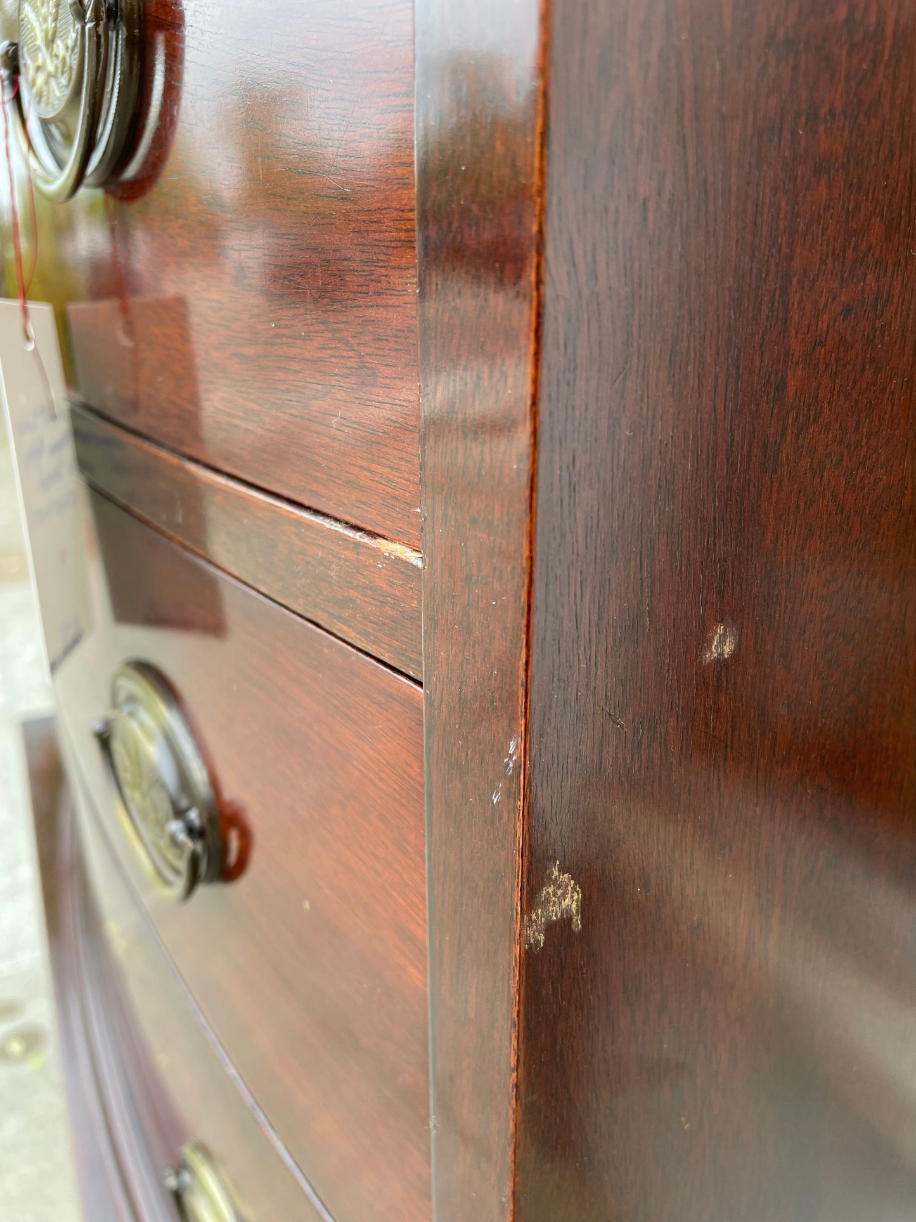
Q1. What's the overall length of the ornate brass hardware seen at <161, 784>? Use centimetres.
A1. 7.0 cm

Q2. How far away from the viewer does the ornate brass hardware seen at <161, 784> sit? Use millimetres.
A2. 367 mm

